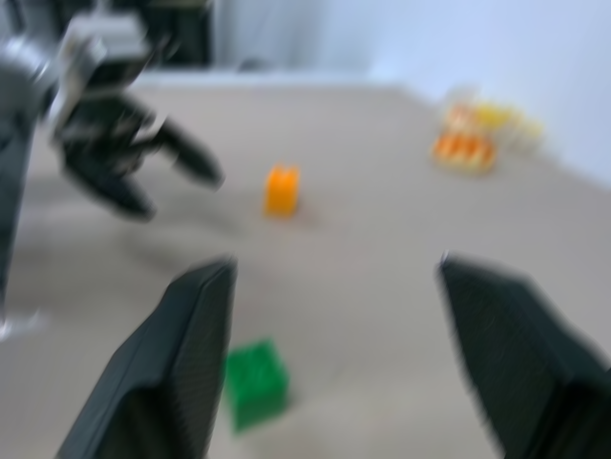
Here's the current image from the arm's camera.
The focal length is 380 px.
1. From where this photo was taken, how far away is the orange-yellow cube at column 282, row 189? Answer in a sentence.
From the lens, the orange-yellow cube at column 282, row 189 is about 386 millimeters away.
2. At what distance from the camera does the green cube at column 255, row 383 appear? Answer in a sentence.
The range from the camera to the green cube at column 255, row 383 is 204 millimeters.
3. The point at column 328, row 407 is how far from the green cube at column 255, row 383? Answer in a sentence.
distance from the green cube at column 255, row 383 to the point at column 328, row 407 is roughly 56 millimeters
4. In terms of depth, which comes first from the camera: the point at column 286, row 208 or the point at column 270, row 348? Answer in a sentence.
Of the point at column 286, row 208 and the point at column 270, row 348, nearest the camera position is the point at column 270, row 348.
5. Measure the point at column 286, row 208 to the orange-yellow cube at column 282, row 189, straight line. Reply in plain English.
Straight-line distance, the point at column 286, row 208 to the orange-yellow cube at column 282, row 189: 24 millimeters.
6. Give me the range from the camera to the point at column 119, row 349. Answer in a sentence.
The point at column 119, row 349 is at a depth of 65 millimeters.
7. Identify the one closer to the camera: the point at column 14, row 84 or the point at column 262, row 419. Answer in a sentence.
For the point at column 14, row 84 versus the point at column 262, row 419, closer to the camera is the point at column 262, row 419.
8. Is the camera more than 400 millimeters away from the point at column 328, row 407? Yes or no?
No.
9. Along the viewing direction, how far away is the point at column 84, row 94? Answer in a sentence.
From where the picture was taken, the point at column 84, row 94 is about 271 millimeters away.
